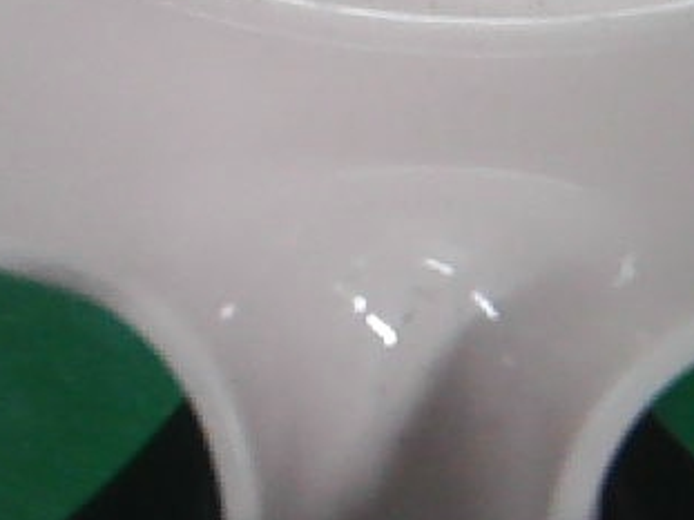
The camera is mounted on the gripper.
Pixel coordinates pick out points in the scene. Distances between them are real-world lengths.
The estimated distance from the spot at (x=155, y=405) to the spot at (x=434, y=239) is 4.5 inches.
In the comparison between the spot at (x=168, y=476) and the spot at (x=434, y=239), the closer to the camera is the spot at (x=168, y=476).
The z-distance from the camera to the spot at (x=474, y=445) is 3.8 inches.
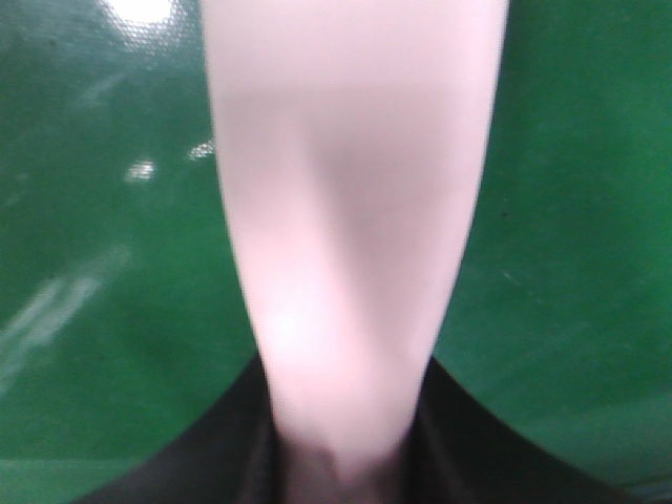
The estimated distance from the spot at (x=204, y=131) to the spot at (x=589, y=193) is 4.2 inches.
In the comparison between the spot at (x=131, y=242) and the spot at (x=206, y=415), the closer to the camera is the spot at (x=206, y=415).
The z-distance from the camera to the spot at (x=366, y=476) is 3.6 inches.
